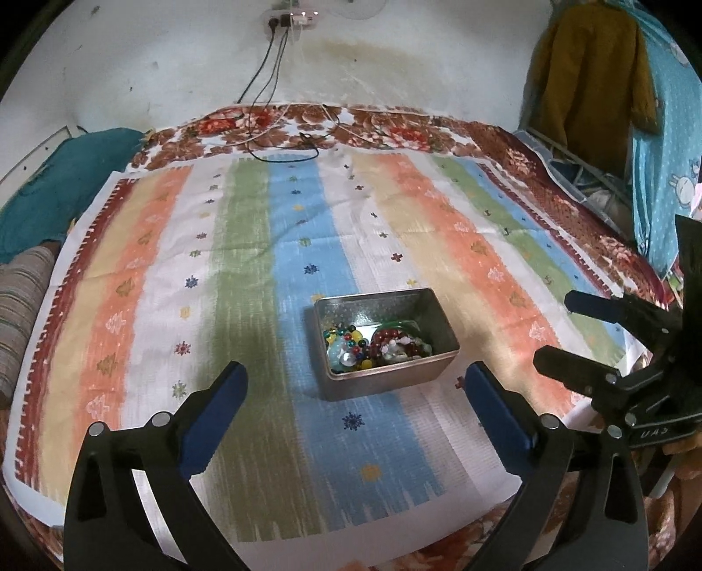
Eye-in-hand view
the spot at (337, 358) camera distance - 12 inches.
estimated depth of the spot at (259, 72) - 27 inches.
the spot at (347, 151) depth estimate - 28 inches.
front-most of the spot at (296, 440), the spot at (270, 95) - The spot at (296, 440).
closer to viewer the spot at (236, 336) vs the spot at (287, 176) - The spot at (236, 336).
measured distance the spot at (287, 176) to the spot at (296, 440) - 22 inches.
